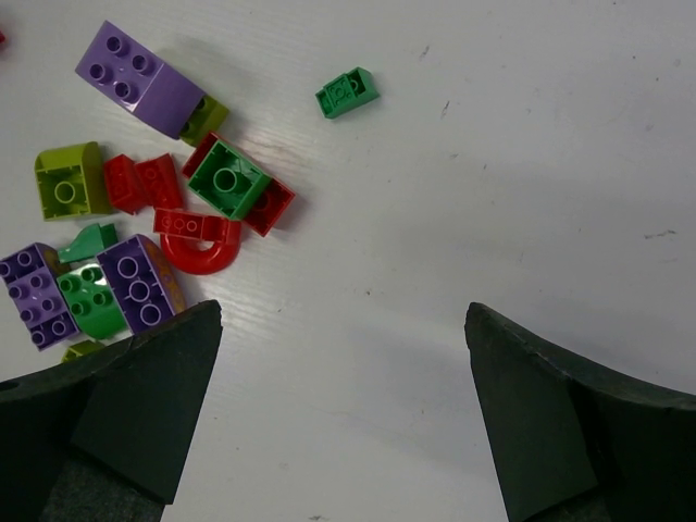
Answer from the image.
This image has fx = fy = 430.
[request] If the purple brick @ column 138, row 81 were moved across to the opposite side of the gripper, which way would it go in the image, left or right?
[reply] right
[request] Which piece, right or left, would the purple brick @ column 138, row 81 land in if the picture were sliced top to bottom at a point between the small green brick @ column 351, row 89 and the purple brick @ column 138, row 81?
[reply] left
